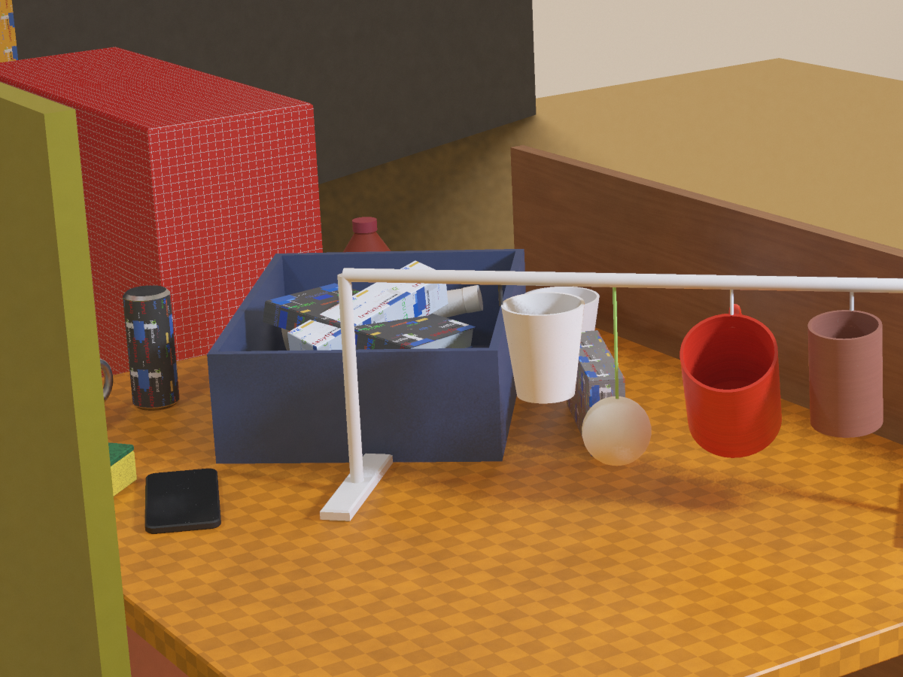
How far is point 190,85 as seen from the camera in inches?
146.50

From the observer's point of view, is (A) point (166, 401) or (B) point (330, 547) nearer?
(B) point (330, 547)

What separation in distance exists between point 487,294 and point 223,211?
99.9cm

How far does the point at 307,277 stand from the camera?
259.0cm

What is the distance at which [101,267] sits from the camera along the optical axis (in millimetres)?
3649

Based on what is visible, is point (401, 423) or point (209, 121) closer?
point (401, 423)

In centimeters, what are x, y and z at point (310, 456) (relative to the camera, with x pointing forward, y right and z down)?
(223.7, -14.7, 12.2)

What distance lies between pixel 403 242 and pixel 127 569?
4013 millimetres

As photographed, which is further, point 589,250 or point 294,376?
point 589,250

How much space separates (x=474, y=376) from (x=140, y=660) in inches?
57.75

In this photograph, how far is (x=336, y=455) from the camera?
2233 mm

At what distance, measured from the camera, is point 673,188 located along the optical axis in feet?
8.329

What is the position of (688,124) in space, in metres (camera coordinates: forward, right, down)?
(7.327, 0.805, -0.728)

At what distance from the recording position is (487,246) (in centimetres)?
589.0

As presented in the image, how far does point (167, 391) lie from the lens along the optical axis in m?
2.421

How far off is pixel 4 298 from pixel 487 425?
865mm

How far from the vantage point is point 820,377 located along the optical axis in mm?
1951
